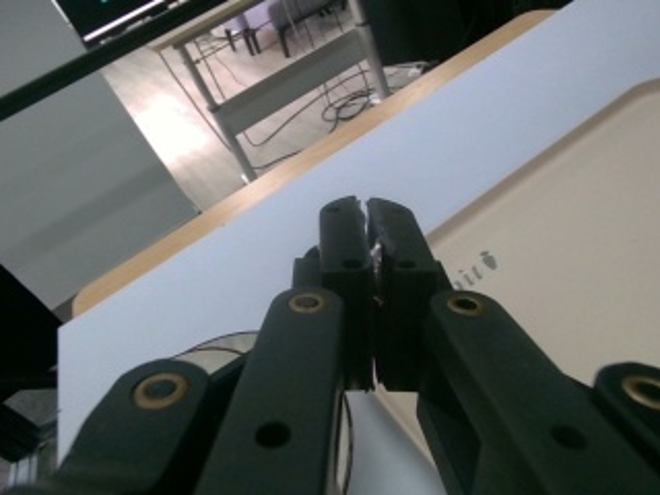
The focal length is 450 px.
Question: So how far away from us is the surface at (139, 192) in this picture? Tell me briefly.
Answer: 179.7 centimeters.

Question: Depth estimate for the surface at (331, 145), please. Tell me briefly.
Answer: Depth: 62.6 centimeters.

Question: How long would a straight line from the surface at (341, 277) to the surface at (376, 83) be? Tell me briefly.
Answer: Estimated: 238.2 centimeters.

